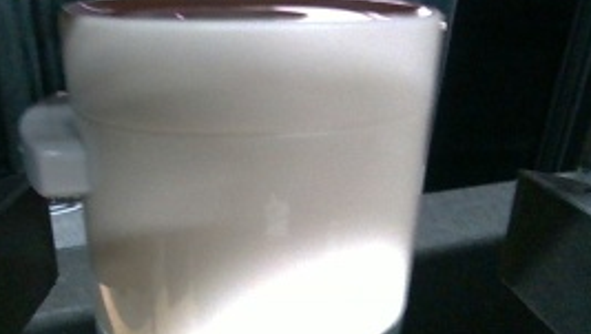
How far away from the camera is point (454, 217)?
12.55 inches

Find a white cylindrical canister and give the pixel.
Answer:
[255,171]

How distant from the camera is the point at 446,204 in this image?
1.102 ft

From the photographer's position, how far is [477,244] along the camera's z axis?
29.4cm

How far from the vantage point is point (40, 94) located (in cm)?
171.2

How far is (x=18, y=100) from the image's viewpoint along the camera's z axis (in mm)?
1672

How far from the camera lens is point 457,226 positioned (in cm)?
30.8
